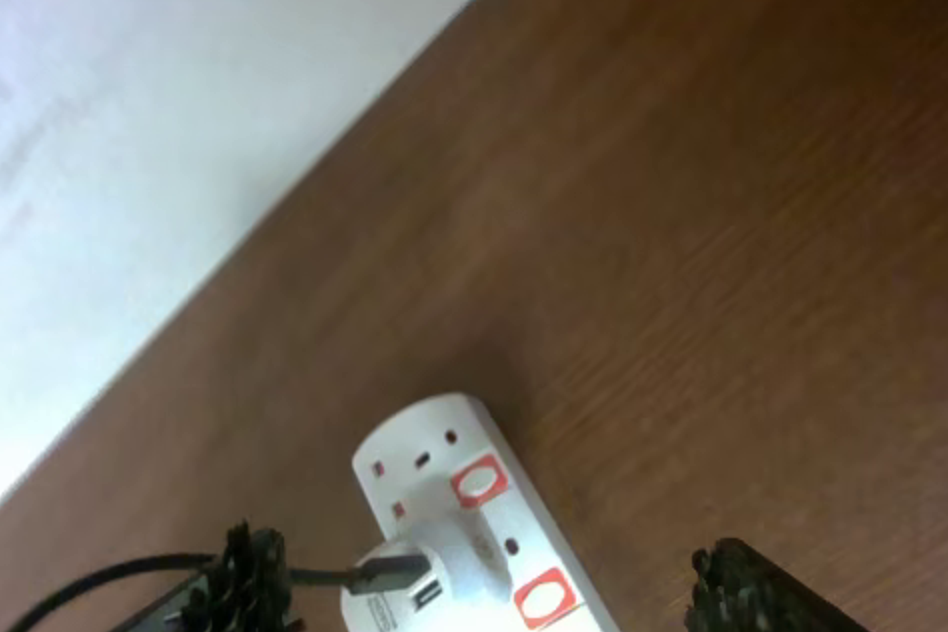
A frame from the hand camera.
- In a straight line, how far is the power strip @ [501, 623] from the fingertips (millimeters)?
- Estimated at 178 millimeters.
